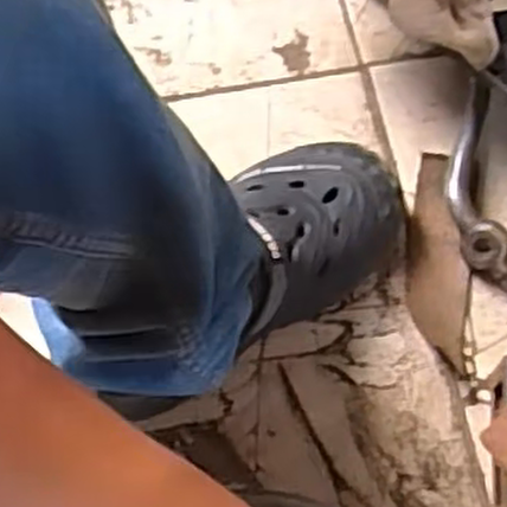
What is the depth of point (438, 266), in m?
0.680
